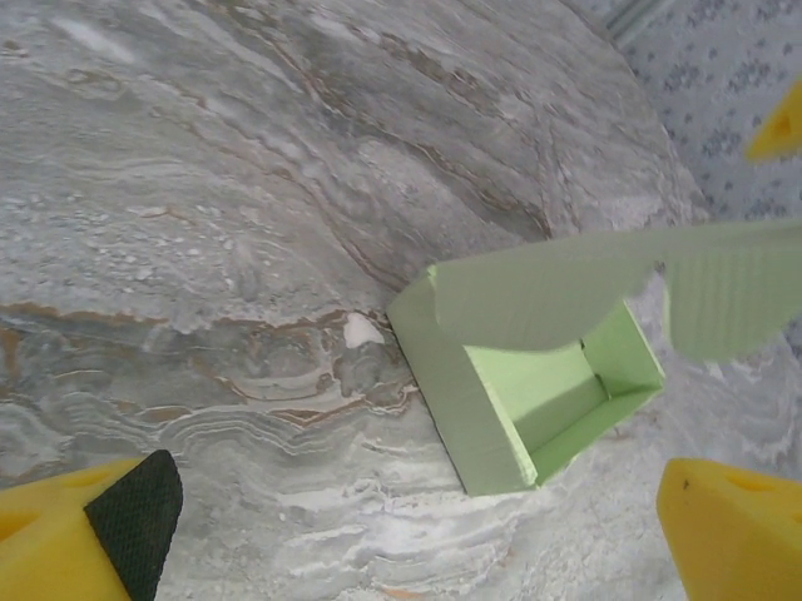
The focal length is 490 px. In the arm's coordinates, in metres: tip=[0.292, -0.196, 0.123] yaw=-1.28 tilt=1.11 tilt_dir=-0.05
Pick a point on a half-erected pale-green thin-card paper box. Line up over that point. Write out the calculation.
Half-erected pale-green thin-card paper box: at (528, 351)
Where the gripper would land: (240, 541)
Offset right in the image ~ 0.070 m
Offset up in the image ~ 0.059 m
Image right, in the arm's axes = (cos(yaw), sin(yaw)) = (cos(-1.28), sin(-1.28)) = (0.287, -0.958)
Image up, in the arm's axes = (-sin(yaw), cos(yaw)) = (0.958, 0.287)
Move = offset right * image right + offset up * image up = 0.070 * (0.287, -0.958) + 0.059 * (0.958, 0.287) = (0.077, -0.050) m
Target = tip + move = (0.292, -0.196) + (0.077, -0.050) = (0.369, -0.246) m
Length of the move = sqrt(0.077**2 + (-0.050)**2) = 0.092 m
Lined up before moving (within 0.02 m)? 0.092 >= 0.02, so no
